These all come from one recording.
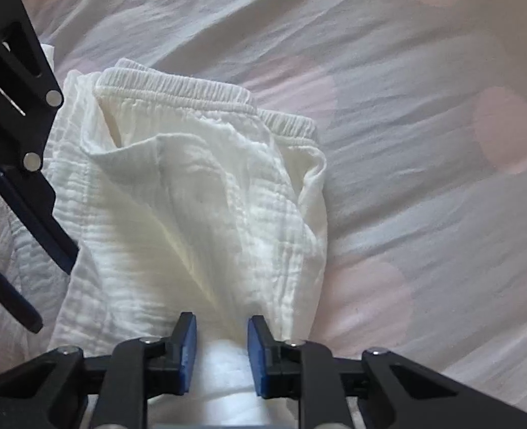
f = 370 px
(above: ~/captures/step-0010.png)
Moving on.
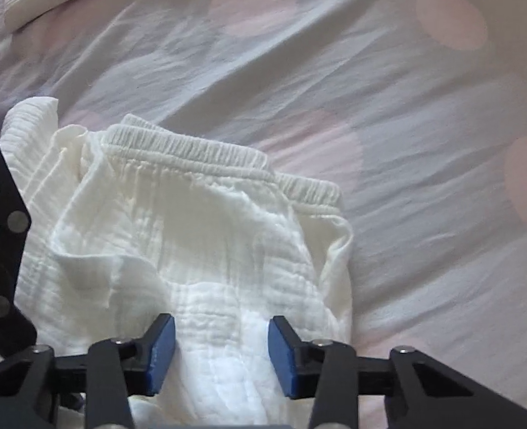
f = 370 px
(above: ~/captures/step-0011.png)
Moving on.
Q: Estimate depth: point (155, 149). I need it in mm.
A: Approximately 166 millimeters.
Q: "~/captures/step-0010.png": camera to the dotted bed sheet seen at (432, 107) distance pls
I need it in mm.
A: Approximately 241 millimeters.
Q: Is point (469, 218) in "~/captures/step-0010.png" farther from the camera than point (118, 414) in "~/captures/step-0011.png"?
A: Yes.
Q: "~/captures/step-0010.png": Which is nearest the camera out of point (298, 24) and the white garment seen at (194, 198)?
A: The white garment seen at (194, 198).
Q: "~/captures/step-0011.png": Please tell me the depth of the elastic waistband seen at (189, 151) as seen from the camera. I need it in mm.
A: Approximately 171 millimeters.
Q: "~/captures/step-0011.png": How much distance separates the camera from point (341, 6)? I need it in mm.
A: Approximately 255 millimeters.
